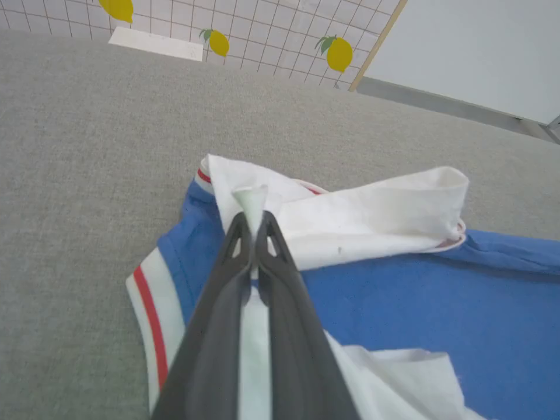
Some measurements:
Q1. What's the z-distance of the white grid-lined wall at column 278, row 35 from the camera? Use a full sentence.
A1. The camera is separated from the white grid-lined wall at column 278, row 35 by 67.1 centimetres.

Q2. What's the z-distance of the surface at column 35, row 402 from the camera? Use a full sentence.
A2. The camera is separated from the surface at column 35, row 402 by 9.9 centimetres.

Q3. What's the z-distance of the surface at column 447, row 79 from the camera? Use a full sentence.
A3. The camera is separated from the surface at column 447, row 79 by 104.3 centimetres.

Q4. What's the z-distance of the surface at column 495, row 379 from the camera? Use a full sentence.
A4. The camera is separated from the surface at column 495, row 379 by 17.3 centimetres.

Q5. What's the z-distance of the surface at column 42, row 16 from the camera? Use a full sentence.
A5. The camera is separated from the surface at column 42, row 16 by 54.1 centimetres.

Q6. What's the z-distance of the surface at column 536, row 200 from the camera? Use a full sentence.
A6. The camera is separated from the surface at column 536, row 200 by 32.8 centimetres.

